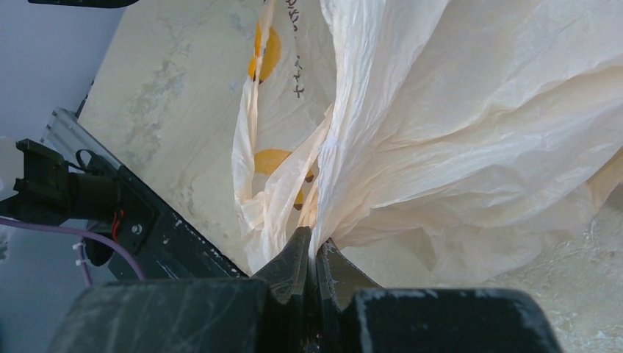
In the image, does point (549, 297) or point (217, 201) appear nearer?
point (549, 297)

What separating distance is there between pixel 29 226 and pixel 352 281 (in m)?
0.444

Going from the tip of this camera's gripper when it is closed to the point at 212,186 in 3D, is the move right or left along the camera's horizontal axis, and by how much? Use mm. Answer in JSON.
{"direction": "left", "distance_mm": 128}

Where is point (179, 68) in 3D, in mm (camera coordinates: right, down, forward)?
(-202, -164, 464)

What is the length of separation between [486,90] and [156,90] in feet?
1.521

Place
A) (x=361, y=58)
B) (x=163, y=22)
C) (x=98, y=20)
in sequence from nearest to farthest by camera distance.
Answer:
(x=361, y=58) < (x=163, y=22) < (x=98, y=20)

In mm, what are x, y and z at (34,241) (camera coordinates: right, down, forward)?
(-514, 110, 573)

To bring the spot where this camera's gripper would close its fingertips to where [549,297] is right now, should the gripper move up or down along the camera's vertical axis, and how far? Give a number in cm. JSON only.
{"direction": "down", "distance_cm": 5.6}

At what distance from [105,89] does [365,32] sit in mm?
589

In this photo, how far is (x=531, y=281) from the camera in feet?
0.752

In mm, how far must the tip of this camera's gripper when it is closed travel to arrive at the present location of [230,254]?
244

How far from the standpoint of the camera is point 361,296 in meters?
0.033

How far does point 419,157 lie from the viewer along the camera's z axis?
0.546 ft

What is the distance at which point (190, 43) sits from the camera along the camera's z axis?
0.461m

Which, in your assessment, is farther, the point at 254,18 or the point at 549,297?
the point at 254,18

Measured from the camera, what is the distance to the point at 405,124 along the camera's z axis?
16.5 centimetres

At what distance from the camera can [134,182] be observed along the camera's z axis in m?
0.464

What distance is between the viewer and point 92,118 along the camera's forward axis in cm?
56.0

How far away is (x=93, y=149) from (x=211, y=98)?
0.886ft

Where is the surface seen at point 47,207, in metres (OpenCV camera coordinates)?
(-0.315, 0.031, 0.367)

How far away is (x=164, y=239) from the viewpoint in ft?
1.357

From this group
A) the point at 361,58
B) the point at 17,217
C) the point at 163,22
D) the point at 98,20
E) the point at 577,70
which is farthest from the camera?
the point at 98,20

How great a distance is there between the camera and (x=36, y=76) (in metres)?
0.565

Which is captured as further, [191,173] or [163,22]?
[163,22]

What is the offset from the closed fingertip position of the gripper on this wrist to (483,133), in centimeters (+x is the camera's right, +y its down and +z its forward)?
(9.4, -5.2, 2.8)

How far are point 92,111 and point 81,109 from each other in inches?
3.36

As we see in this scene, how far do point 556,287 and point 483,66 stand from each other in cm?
16.4
